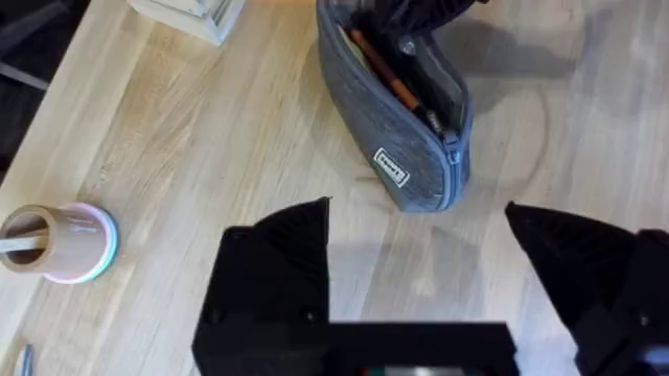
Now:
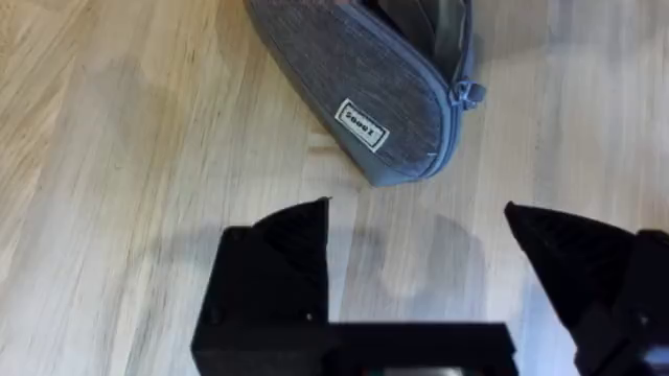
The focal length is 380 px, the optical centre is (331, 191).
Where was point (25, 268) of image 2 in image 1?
[157, 238]
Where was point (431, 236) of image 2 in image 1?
[444, 256]
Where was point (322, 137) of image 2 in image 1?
[366, 170]
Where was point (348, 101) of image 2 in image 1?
[382, 149]
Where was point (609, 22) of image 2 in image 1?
[633, 93]
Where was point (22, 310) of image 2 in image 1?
[152, 265]
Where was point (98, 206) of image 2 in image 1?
[206, 202]
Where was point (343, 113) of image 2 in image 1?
[379, 156]
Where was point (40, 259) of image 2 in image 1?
[166, 233]
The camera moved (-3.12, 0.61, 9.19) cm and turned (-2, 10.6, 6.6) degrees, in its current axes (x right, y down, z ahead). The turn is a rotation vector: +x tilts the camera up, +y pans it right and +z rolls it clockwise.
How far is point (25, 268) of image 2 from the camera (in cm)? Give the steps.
In image 1: (157, 238)
Lens distortion: small
Corrected for the turn = (157, 238) rotated by (2, -10.6, -6.6) degrees = (71, 255)
Shift in x = 71 - 25 = 46 px
Pixels from centre = 71 - 331 = -260 px
Depth = (focal length * move right - pixels from centre * move ahead) / shift = (380 * (-3.12) - (-260) * 9.19) / 46 = (-1185.6 - (-2389.4)) / 46 = 1203.8 / 46 = 26.2 cm
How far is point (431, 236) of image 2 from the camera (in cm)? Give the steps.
In image 1: (444, 256)
Lens distortion: small
Corrected for the turn = (444, 256) rotated by (2, -10.6, -6.6) degrees = (376, 231)
Shift in x = 376 - 431 = -55 px
Pixels from centre = 376 - 331 = 45 px
Depth = (focal length * move right - pixels from centre * move ahead) / shift = (380 * (-3.12) - 45 * 9.19) / (-55) = (-1185.6 - 413.55) / (-55) = -1599.15 / (-55) = 29.1 cm
